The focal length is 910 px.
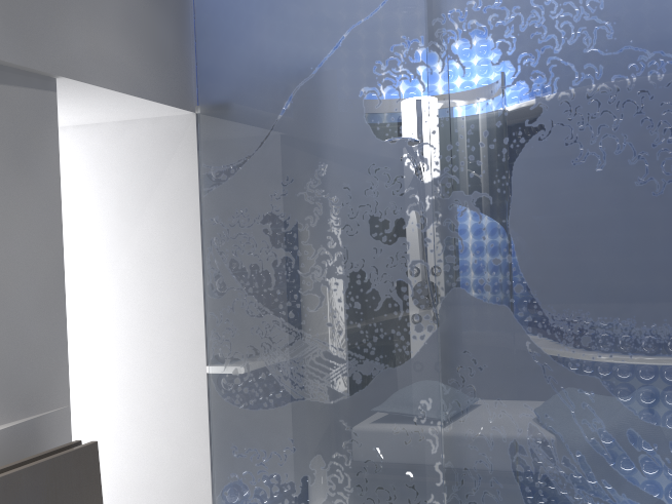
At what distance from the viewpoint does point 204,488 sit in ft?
13.0

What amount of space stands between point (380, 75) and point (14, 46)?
1.44m

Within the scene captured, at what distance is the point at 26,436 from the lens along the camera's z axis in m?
2.78

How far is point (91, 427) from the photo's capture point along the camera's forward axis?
13.6ft

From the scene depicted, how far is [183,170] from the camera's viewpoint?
3.96 m

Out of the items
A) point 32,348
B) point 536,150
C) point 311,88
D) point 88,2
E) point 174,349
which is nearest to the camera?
point 32,348

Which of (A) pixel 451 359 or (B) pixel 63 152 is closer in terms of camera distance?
(A) pixel 451 359

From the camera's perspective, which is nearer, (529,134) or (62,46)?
(62,46)

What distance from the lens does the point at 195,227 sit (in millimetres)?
3952

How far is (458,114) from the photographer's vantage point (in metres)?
3.50

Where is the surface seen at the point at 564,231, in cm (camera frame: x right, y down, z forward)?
(84, -8, 337)

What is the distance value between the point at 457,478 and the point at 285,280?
105 centimetres

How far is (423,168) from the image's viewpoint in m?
3.57

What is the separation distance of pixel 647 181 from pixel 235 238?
1657 mm

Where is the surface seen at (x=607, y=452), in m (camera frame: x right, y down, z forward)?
(0.99, 0.73, 3.34)

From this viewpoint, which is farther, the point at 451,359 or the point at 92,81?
the point at 451,359

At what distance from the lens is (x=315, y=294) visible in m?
3.74

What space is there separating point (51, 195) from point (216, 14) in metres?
1.28

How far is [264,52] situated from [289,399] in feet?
4.76

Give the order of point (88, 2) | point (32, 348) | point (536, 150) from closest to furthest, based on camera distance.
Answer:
point (32, 348), point (88, 2), point (536, 150)

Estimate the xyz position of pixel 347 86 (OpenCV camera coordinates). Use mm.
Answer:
(47, -666, 3674)

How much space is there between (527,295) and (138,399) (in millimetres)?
1802

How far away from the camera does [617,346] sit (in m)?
3.32
